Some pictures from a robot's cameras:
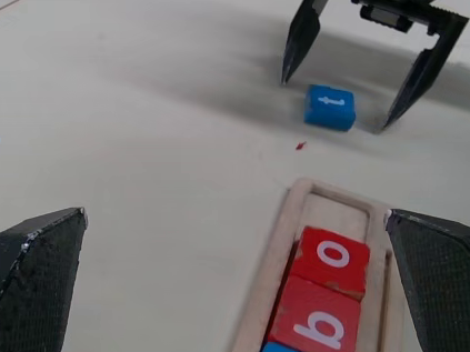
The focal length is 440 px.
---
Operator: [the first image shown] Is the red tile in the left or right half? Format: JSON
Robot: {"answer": "right"}
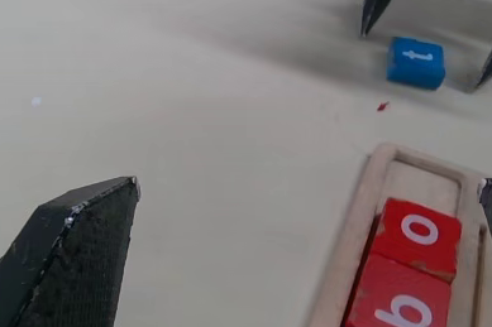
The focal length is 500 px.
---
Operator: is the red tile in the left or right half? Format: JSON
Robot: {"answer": "right"}
